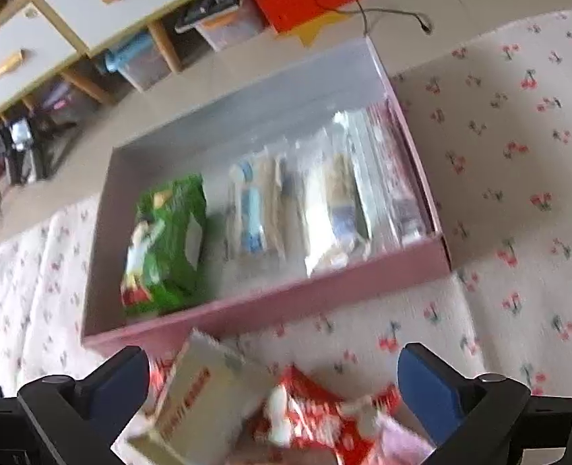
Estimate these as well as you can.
Input: Tell me if the spot at pixel (95,60) is nearer to the camera than 30 inches.
a) Yes b) No
Output: b
Input: distance from camera to the spot at pixel (116,136)?
a) 81.6 inches b) 46.7 inches
Output: b
Input: How far into the scene is the spot at pixel (143,112), counting from the camera?
a) 21.6 inches b) 101.1 inches c) 218.9 inches d) 46.7 inches
Output: d
Input: At what distance from the camera does the spot at pixel (100,449) appear?
a) 1.3 inches b) 2.7 inches
Output: b
Input: Give me the range from the camera to the spot at pixel (153,164).
a) 28.6 inches b) 17.5 inches
Output: b
